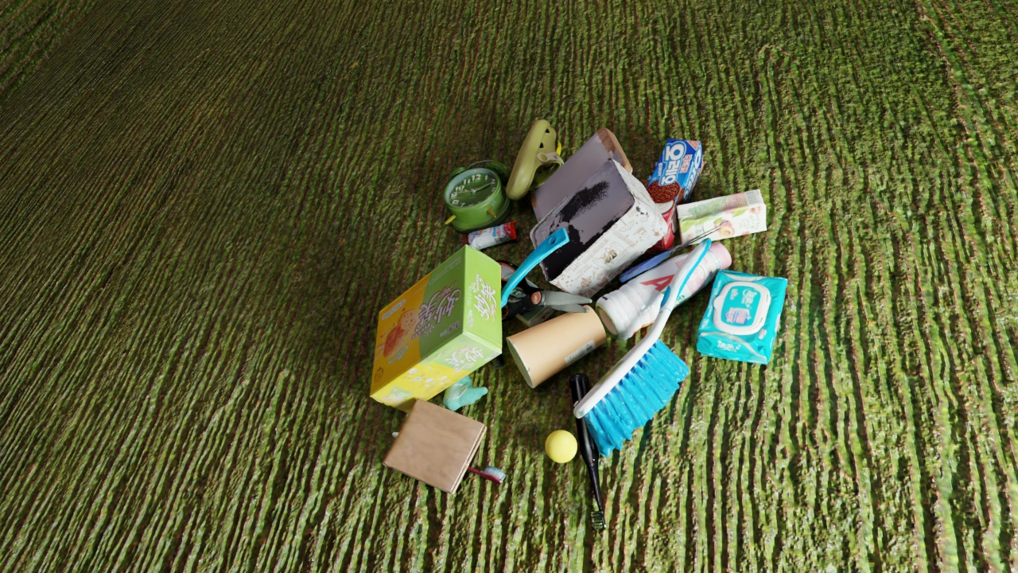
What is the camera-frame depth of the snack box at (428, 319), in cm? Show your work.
Edges: (371, 385), (501, 287)
Physical size across the view ≈ 23.0 cm
Apparent size = √((501 − 371)² + (385 − 287)²) = 163 px
Focal length ≈ 730 px
Depth = focal length × physical size / apparent size = 730 × 23.0 / 163 = 103.0 cm
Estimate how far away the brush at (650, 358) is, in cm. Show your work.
Edges: (711, 242), (578, 419)
Physical size across the view ≈ 28.3 cm
Apparent size = √((711 − 578)² + (419 − 242)²) = 221 px
Depth = focal length × physical size / apparent size = 730 × 28.3 / 221 = 93.5 cm
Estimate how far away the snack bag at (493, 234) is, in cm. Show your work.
Edges: (465, 243), (516, 230)
Physical size across the view ≈ 8.7 cm
Apparent size = √((516 − 465)² + (243 − 230)²) = 53 px
Depth = focal length × physical size / apparent size = 730 × 8.7 / 53 = 119.8 cm
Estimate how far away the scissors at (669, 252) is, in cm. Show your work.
Edges: (619, 280), (720, 226)
Physical size across the view ≈ 15.9 cm
Apparent size = √((720 − 619)² + (280 − 226)²) = 115 px
Depth = focal length × physical size / apparent size = 730 × 15.9 / 115 = 100.9 cm
